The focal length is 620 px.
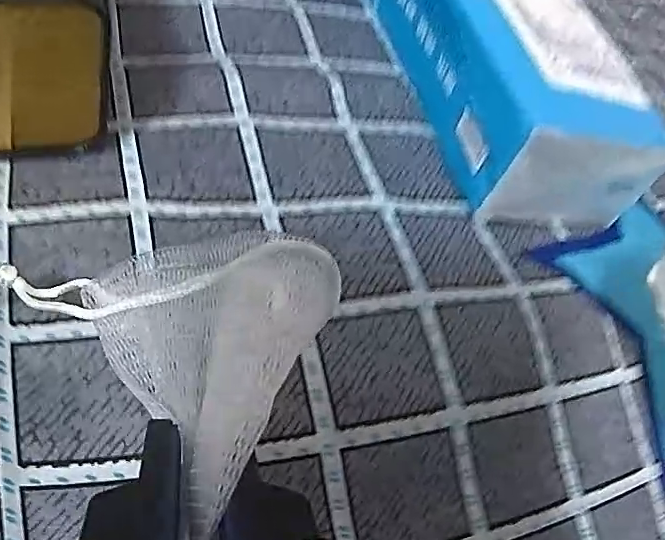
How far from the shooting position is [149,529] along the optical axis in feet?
0.255

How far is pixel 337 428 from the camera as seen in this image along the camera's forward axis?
0.169m

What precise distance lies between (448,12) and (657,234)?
15.1cm

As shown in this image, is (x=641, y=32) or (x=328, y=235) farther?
(x=641, y=32)

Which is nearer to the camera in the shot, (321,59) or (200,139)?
(200,139)

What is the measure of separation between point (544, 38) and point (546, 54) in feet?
0.036

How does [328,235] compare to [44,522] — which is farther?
[328,235]

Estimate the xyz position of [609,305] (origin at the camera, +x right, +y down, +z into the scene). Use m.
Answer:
(0.116, 0.014, 0.236)

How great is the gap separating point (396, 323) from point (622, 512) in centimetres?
10.9

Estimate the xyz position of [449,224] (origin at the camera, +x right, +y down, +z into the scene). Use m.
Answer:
(0.044, -0.017, 0.227)

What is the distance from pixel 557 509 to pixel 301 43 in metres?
0.209

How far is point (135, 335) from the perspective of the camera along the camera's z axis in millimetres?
130

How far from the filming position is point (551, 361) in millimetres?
210

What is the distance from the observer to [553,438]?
19.5cm

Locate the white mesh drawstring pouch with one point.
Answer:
(234,319)

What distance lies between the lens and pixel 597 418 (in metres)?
0.206

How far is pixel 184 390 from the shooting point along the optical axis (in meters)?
0.125

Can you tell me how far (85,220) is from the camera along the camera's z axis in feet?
0.573

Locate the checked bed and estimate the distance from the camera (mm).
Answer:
(404, 289), 201 mm
